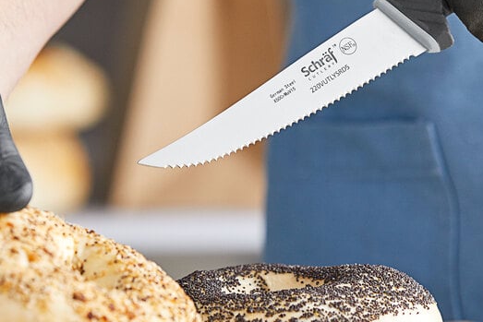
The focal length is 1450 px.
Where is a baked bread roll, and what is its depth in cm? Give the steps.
Location: (308, 295)
Endpoints: (181, 286), (434, 301)
Size in pixels = √((434 − 181)² + (301 − 286)²) = 253 px
Actual size ≈ 10.1 cm
Distance from the camera = focal length × actual size / size in pixels = 1450 × 10.1 / 253 = 57.9 cm
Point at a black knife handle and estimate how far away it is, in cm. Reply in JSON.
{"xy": [421, 7], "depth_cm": 63.3}
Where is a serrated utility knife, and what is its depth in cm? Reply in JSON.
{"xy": [327, 71], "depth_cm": 63.6}
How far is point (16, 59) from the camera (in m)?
0.673
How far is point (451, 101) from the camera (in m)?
0.762
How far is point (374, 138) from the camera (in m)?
0.778
